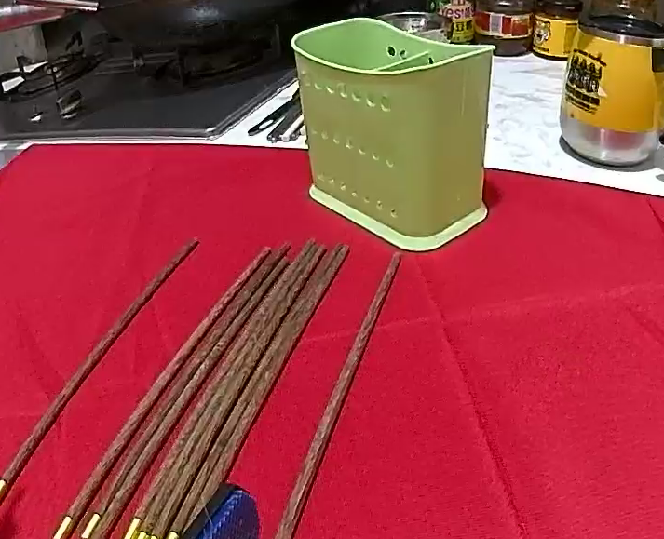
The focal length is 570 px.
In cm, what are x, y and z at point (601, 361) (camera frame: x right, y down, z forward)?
(15.1, 5.2, 29.6)

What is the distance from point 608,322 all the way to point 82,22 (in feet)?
3.88

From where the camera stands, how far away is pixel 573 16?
70.3cm

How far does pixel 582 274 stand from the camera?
0.36 m

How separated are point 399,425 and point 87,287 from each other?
0.28 metres

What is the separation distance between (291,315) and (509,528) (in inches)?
7.41

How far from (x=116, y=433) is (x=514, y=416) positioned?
0.23m

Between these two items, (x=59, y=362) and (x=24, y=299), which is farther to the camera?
(x=24, y=299)

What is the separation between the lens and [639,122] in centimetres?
43.6

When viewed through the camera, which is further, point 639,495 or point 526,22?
point 526,22

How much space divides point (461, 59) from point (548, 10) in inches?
19.82

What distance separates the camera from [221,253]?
0.43m

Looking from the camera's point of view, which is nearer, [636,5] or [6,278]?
[6,278]

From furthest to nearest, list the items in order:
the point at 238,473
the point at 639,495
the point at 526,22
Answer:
the point at 526,22 > the point at 238,473 > the point at 639,495

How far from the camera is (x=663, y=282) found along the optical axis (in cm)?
34.1

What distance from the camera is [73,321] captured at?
39.6 centimetres

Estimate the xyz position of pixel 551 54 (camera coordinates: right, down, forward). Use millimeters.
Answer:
(297, -318, 743)

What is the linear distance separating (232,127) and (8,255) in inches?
11.08

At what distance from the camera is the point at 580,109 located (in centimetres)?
46.0

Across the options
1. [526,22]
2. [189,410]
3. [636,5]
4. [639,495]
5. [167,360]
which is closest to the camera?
[639,495]

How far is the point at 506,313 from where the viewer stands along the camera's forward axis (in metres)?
0.34

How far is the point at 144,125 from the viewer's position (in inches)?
26.01

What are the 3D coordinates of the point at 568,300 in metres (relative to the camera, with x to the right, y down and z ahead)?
(0.149, 0.018, 0.341)
